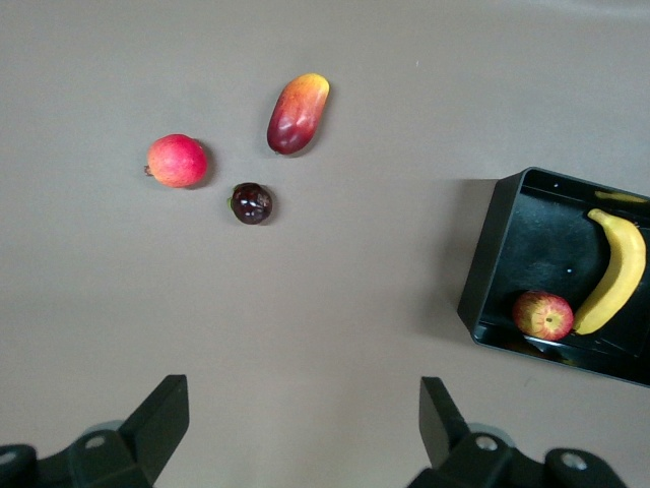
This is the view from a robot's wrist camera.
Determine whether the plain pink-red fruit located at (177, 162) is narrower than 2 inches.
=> No.
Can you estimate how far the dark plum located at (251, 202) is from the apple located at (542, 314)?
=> 17.3 inches.
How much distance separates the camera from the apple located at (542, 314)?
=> 21.7 inches.
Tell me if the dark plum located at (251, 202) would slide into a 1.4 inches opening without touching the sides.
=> No.
